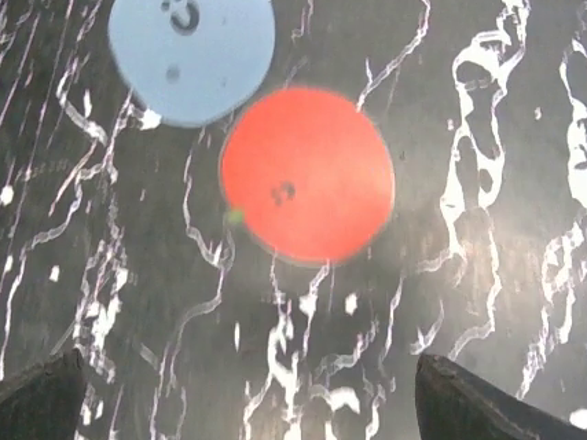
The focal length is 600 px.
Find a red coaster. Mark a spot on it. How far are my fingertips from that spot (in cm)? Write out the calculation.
Where the fingertips would meet: at (244, 365), depth ≈ 14.9 cm
Red coaster: at (309, 186), depth ≈ 29.0 cm
Forward = object depth − fingertip depth = 29.0 − 14.9 = 14.1 cm
Right of the fingertips ≈ 2.4 cm
Down from the fingertips ≈ -7.0 cm
Total distance = √(forward² + right² + down²) = √(14.1² + 2.4² + (-7.0)²) = 15.9 cm
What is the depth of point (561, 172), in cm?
27.4
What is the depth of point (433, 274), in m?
0.286
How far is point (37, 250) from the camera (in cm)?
31.4
